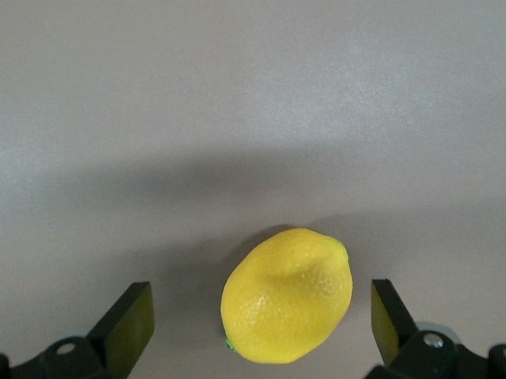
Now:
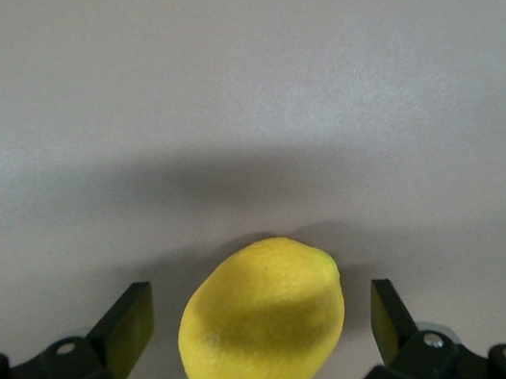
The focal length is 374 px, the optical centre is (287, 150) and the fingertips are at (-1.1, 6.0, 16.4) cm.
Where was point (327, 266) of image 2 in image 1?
[338, 252]
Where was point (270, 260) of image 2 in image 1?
[295, 246]
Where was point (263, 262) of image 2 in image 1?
[289, 248]
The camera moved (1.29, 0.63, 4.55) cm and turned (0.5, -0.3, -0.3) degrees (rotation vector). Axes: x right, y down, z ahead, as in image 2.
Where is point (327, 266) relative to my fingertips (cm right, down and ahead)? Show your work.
Match in image 1: (338, 252)
Lens distortion: small
Corrected for the turn = (338, 252) rotated by (-0.5, 0.3, 0.3) degrees = (340, 256)
Shift in x = 340 - 327 = 13 px
Pixels from centre = 340 - 287 = 53 px
Depth = (focal length * move right - pixels from centre * move ahead) / shift = (374 * 1.29 - 53 * 4.55) / 13 = (482.46 - 241.15) / 13 = 241.31 / 13 = 18.6 cm
Right of the camera = (x - centre x) * depth / focal length = (327 - 287) * 18.6 / 374 = 2.0 cm
Down from the camera = (y - centre y) * depth / focal length = (266 - 150) * 18.6 / 374 = 5.8 cm
Offset = (right, down, depth) - fingertips = (2.0, 5.8, 18.6) - (-1.1, 6.0, 16.4) = (3.1, -0.2, 2.2) cm
If I closed now, would that point be between the fingertips? no
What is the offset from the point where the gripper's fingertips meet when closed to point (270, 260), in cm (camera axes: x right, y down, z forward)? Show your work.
Match in image 1: (295, 246)
Lens distortion: small
Corrected for the turn = (295, 246) rotated by (-0.5, 0.3, 0.3) degrees = (296, 250)
Shift in x = 296 - 270 = 26 px
Pixels from centre = 296 - 287 = 9 px
Depth = (focal length * move right - pixels from centre * move ahead) / shift = (374 * 1.29 - 9 * 4.55) / 26 = (482.46 - 40.95) / 26 = 441.51 / 26 = 17.0 cm
Right of the camera = (x - centre x) * depth / focal length = (270 - 287) * 17.0 / 374 = -0.8 cm
Down from the camera = (y - centre y) * depth / focal length = (260 - 150) * 17.0 / 374 = 5.0 cm
Offset = (right, down, depth) - fingertips = (-0.8, 5.0, 17.0) - (-1.1, 6.0, 16.4) = (0.3, -1.0, 0.6) cm
If I closed now, would that point be between the fingertips? maybe
